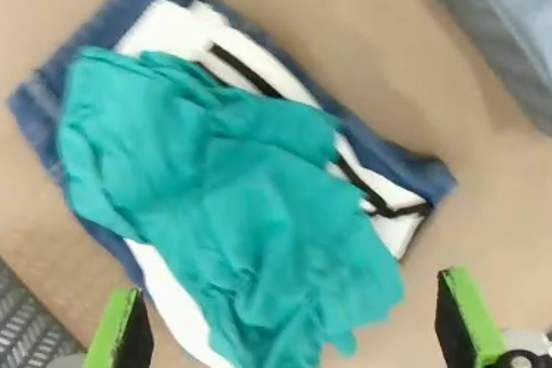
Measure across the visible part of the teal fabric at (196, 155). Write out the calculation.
Real size ≈ 27.9 cm
Edges: (92, 49), (361, 325)
Size in pixels = √((361 - 92)² + (325 - 49)²) = 385 px
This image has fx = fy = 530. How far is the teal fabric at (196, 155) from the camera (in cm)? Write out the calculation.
Depth = focal length · real size / size in pixels = 530 · 27.9 / 385 = 38.4 cm
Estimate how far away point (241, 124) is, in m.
0.353
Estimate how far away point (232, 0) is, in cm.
40.4
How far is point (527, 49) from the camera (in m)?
0.289
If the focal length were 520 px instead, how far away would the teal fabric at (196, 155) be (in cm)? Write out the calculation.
Depth = focal length · real size / size in pixels = 520 · 27.9 / 385 = 37.7 cm
